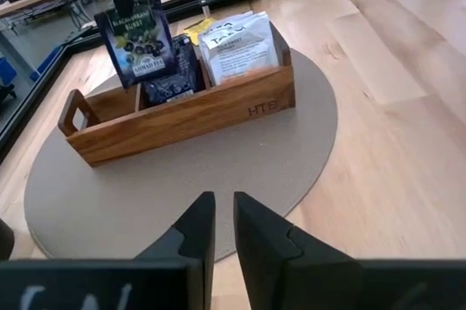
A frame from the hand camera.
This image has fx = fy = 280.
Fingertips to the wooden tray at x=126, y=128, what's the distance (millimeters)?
Close to 206 mm.
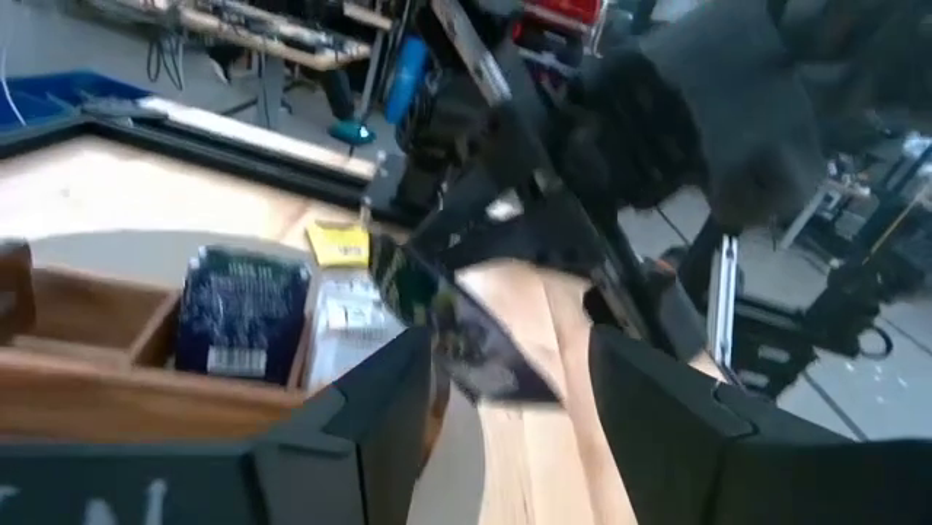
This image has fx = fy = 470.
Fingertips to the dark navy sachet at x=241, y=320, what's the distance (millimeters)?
Close to 209 mm.
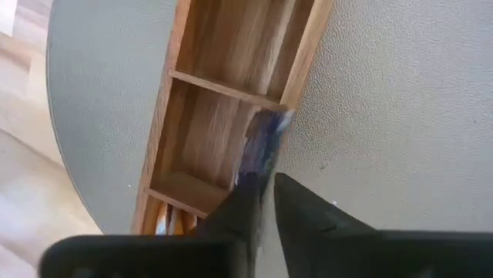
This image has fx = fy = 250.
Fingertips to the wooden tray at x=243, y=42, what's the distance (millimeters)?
Close to 107 mm.
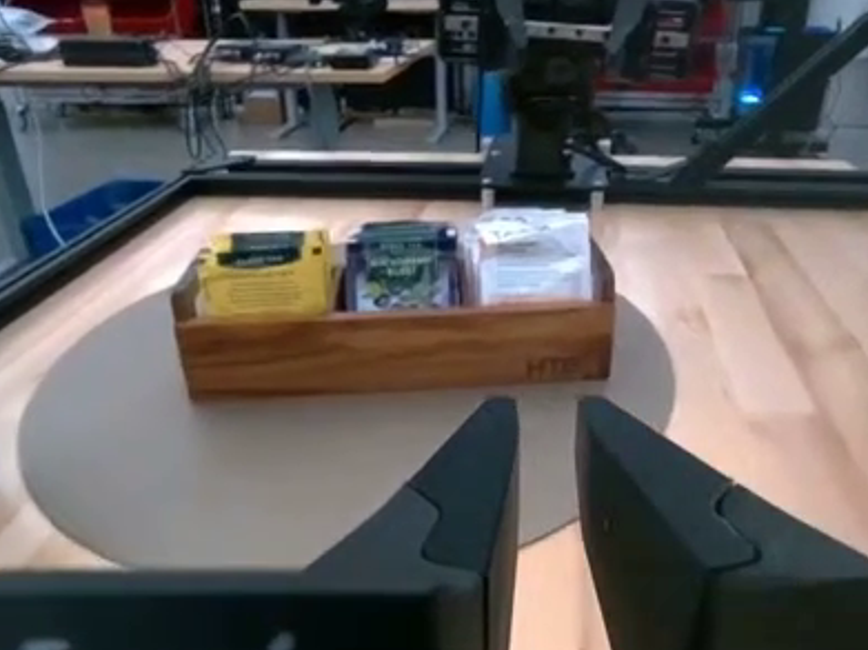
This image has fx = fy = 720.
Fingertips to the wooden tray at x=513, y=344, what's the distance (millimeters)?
Close to 295 mm.
